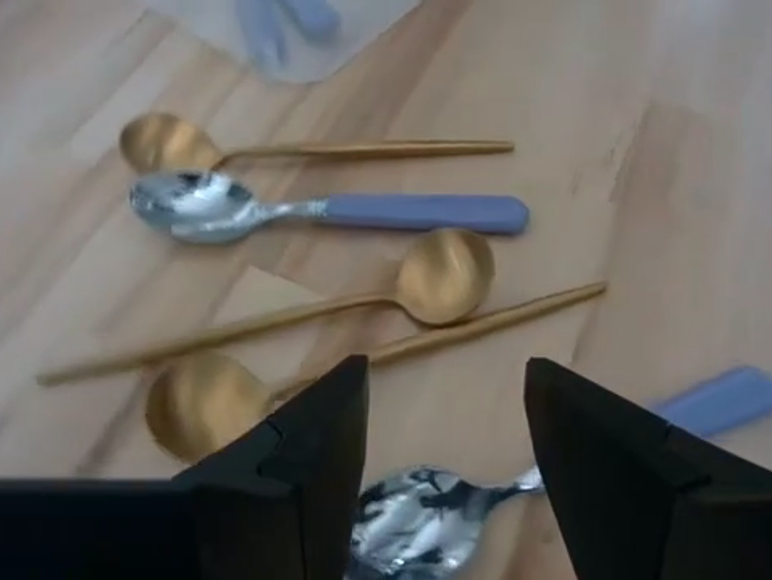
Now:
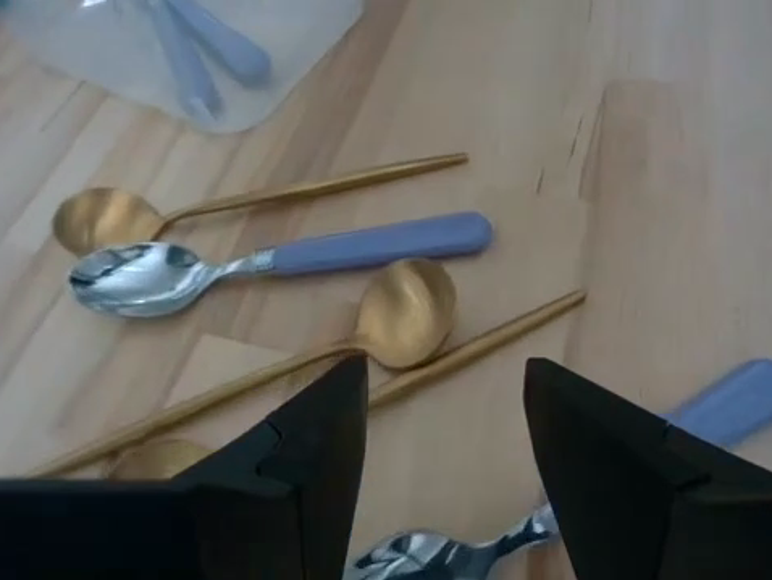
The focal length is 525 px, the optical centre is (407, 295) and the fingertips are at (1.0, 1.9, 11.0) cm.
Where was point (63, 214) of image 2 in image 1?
[132, 133]
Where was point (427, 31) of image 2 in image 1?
[490, 22]
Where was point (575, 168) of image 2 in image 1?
[610, 174]
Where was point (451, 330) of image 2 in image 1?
[484, 298]
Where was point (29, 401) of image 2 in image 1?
[77, 302]
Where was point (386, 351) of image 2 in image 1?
[421, 307]
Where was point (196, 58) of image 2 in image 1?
[268, 8]
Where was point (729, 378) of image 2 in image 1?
[718, 380]
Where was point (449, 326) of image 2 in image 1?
[483, 293]
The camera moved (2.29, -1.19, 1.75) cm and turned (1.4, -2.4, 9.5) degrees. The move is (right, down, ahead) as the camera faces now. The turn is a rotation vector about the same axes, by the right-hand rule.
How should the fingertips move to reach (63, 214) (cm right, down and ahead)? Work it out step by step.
In image 1: (132, 133)
Lens distortion: small
Without the rotation = (132, 133) rotated by (-1.4, 2.4, -9.5) degrees = (140, 195)
Shift in x = 140 - 63 = 77 px
Pixels from centre = 140 - 407 = -267 px
Depth = (focal length × move right - pixels from centre × move ahead) / shift = (525 × 2.29 - (-267) × 1.75) / 77 = (1202.25 - (-467.25)) / 77 = 1669.5 / 77 = 21.7 cm
Right of the camera ≈ -14.4 cm
Down from the camera ≈ -3.4 cm
Offset = (right, down, depth) - fingertips = (-14.4, -3.4, 21.7) - (1.0, 1.9, 11.0) = (-15.4, -5.3, 10.7) cm
Is that point where the fingertips would close? no
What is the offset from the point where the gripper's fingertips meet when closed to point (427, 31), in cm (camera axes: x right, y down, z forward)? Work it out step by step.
In image 1: (490, 22)
Lens distortion: small
Without the rotation = (490, 22) rotated by (-1.4, 2.4, -9.5) degrees = (466, 25)
Shift in x = 466 - 427 = 39 px
Pixels from centre = 466 - 407 = 59 px
Depth = (focal length × move right - pixels from centre × move ahead) / shift = (525 × 2.29 - 59 × 1.75) / 39 = (1202.25 - 103.25) / 39 = 1099 / 39 = 28.2 cm
Right of the camera = (x - centre x) × depth / focal length = (427 - 407) × 28.2 / 525 = 1.1 cm
Down from the camera = (y - centre y) × depth / focal length = (31 - 295) × 28.2 / 525 = -14.2 cm
Offset = (right, down, depth) - fingertips = (1.1, -14.2, 28.2) - (1.0, 1.9, 11.0) = (0.1, -16.1, 17.2) cm
Is that point where the fingertips would close? no
